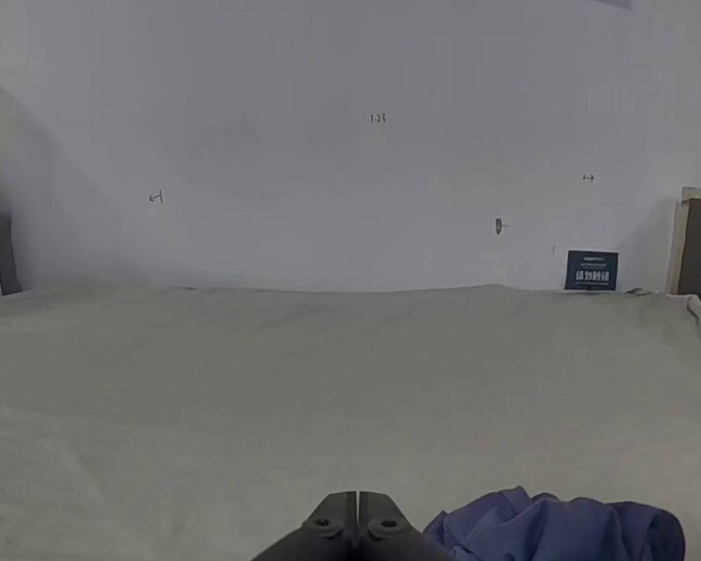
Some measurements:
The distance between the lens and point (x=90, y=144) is 44.9 inches.
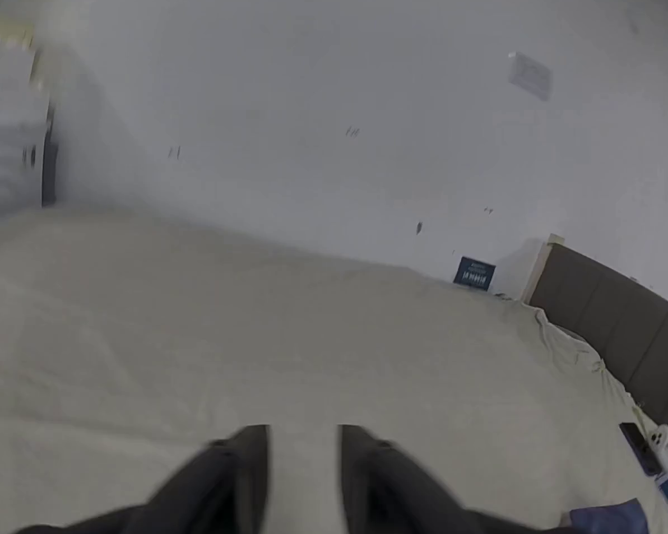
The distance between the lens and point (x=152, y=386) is 13.1 inches.
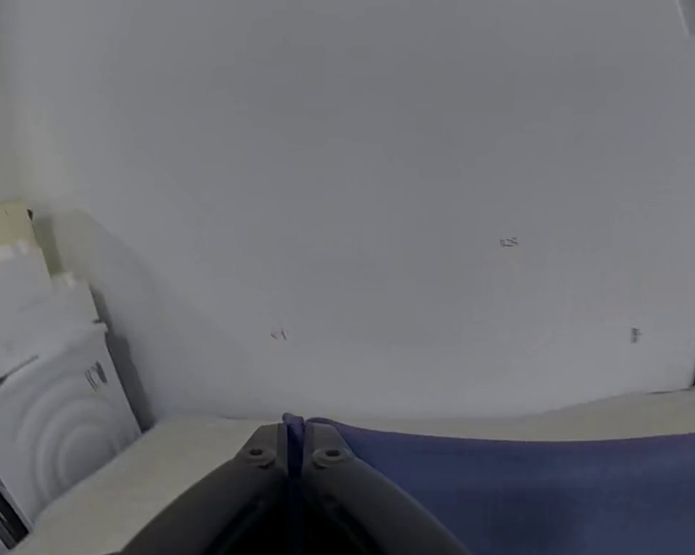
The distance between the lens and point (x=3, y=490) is 29.5 inches.
